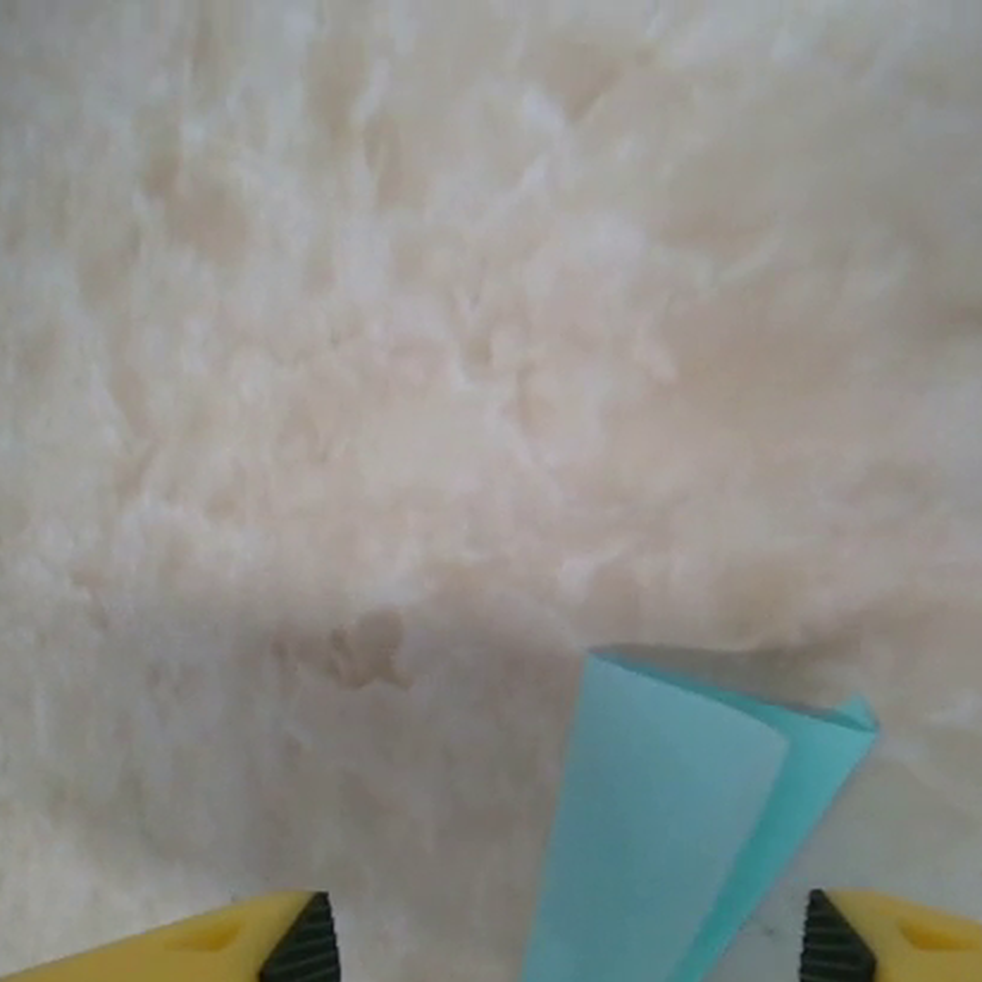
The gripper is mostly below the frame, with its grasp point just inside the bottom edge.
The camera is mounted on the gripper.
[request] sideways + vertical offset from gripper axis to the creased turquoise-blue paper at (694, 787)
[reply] right 3.3 centimetres; down 7.8 centimetres
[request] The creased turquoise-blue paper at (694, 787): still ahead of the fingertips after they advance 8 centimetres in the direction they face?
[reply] yes
